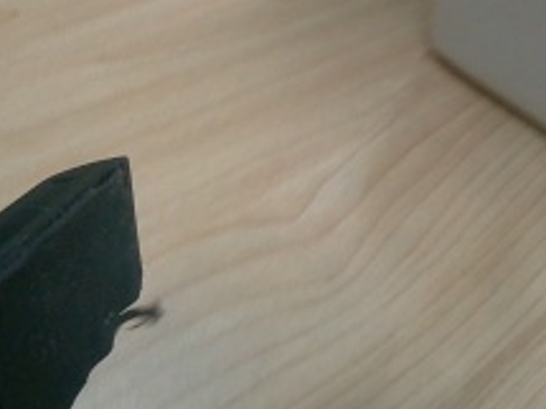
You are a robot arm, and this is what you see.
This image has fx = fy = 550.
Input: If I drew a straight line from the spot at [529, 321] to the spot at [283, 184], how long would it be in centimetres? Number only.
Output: 9.1
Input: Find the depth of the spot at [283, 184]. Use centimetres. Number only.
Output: 19.3
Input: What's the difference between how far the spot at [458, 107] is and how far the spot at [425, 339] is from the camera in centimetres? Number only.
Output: 5.4
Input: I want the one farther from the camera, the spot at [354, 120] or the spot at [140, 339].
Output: spot at [354, 120]
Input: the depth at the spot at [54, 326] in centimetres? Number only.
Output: 7.4
